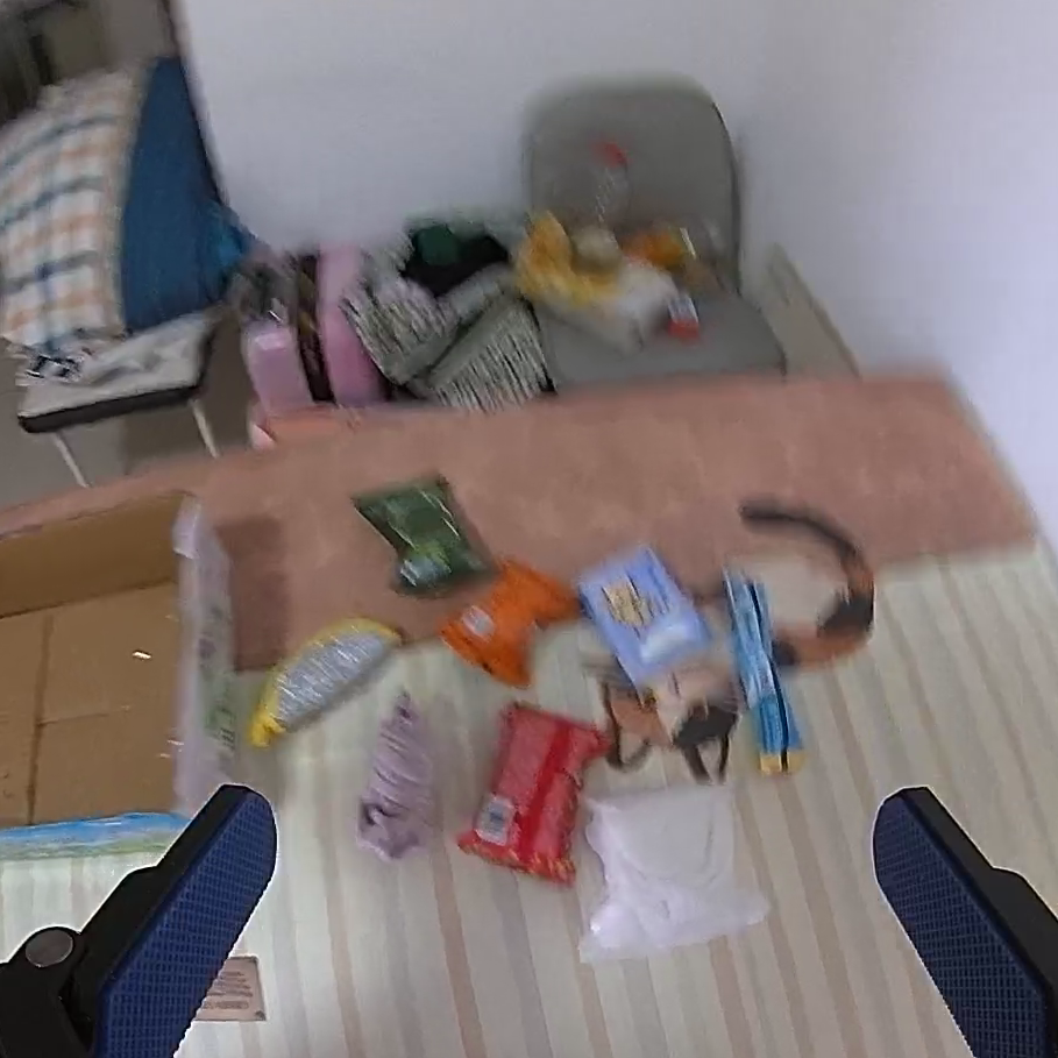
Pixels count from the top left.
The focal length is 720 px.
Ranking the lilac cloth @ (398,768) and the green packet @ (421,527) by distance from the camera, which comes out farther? The more distant is the green packet.
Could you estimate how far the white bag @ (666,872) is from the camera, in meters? About 0.43 meters from the camera.
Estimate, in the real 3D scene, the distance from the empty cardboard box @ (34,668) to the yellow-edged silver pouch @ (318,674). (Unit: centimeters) Looks like 30 centimeters.
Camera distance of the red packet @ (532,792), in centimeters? About 48 centimeters from the camera.
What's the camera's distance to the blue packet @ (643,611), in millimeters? Its depth is about 545 millimeters.
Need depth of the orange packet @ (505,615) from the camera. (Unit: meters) Roughly 0.53 meters from the viewpoint.
